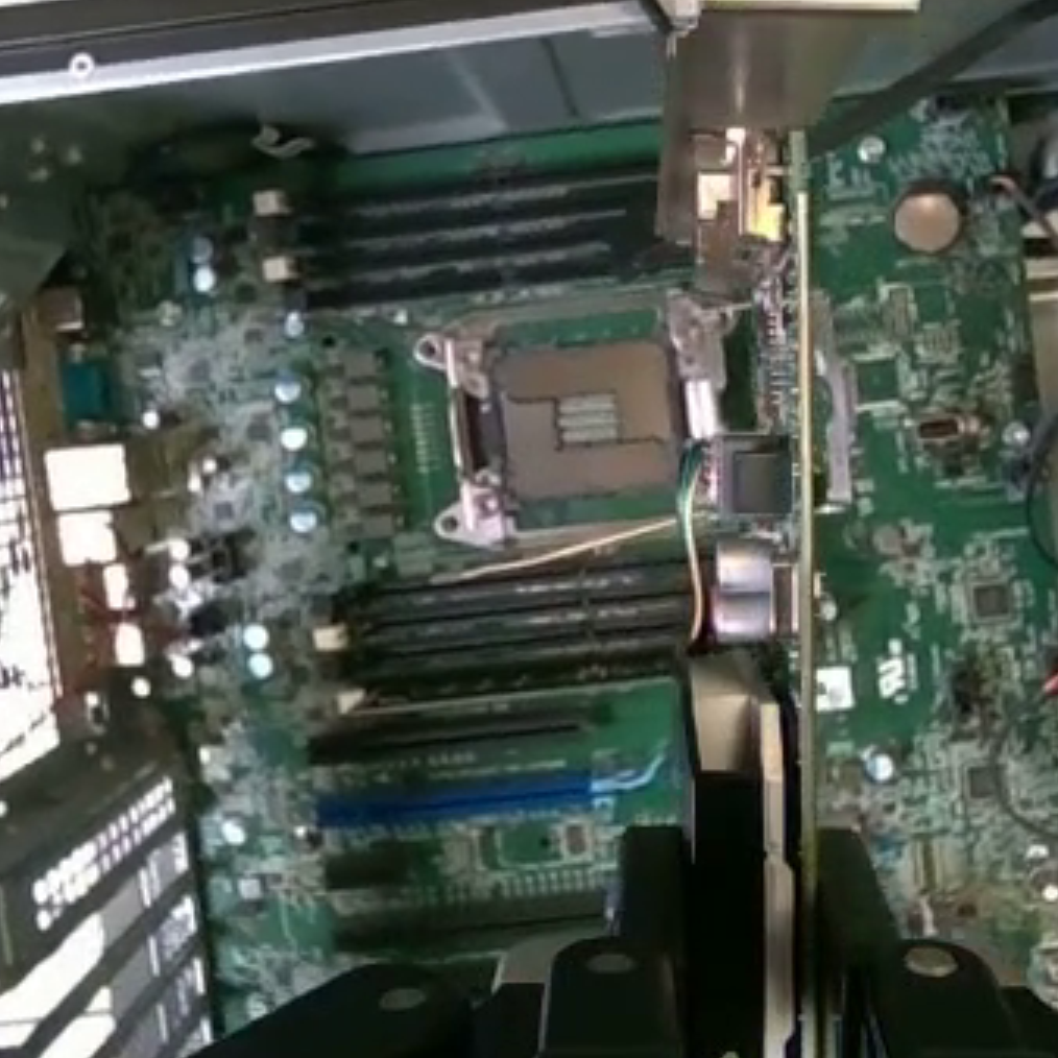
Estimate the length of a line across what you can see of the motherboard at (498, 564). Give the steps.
Physical size ≈ 29.4 cm
Edge pixels: (84, 588), (1021, 534)
Apparent size = √((1021 − 84)² + (588 − 534)²) = 939 px
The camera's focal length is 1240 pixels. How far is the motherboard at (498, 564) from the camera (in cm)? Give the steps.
Distance from the camera = focal length × physical size ÷ apparent size = 1240 × 29.4 ÷ 939 = 38.8 cm
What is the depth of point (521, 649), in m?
0.392
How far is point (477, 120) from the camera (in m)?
0.371
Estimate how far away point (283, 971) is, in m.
0.401
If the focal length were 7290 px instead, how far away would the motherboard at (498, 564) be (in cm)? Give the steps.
Distance from the camera = focal length × physical size ÷ apparent size = 7290 × 29.4 ÷ 939 = 228.2 cm
